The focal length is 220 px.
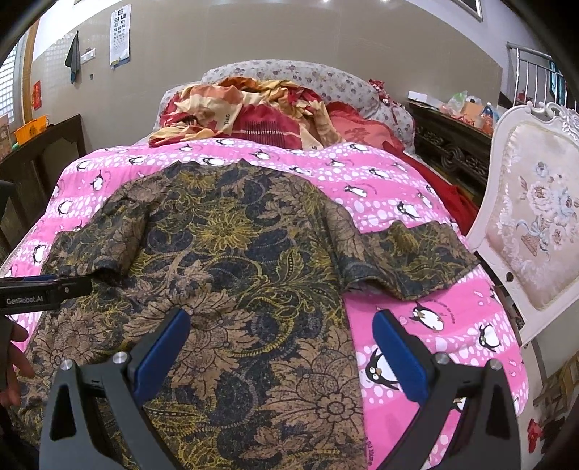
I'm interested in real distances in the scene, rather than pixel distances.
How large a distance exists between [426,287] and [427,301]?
0.070 ft

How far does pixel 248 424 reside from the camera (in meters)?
0.14

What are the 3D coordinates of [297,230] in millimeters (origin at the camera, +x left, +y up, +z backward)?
(-26, 24, -329)

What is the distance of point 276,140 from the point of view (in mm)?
761

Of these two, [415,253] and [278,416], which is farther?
[415,253]

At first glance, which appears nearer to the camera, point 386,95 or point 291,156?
point 291,156

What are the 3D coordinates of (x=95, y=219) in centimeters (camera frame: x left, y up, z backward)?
(34.1, 5.1, -30.4)

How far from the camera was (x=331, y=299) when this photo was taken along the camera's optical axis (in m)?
0.24

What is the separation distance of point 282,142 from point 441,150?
0.87 m

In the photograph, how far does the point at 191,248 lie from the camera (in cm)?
29.5

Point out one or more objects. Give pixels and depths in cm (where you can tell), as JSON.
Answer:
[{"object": "carved cabinet", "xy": [449, 144], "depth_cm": 80.5}, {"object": "white padded chair", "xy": [532, 217]}]

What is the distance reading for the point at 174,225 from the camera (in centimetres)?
32.2

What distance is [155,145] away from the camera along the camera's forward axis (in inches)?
19.14

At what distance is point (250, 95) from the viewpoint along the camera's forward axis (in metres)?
0.74

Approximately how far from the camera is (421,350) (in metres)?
0.07

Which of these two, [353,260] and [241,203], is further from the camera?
[241,203]

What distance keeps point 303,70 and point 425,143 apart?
0.79 m

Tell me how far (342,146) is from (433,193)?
28.5 cm
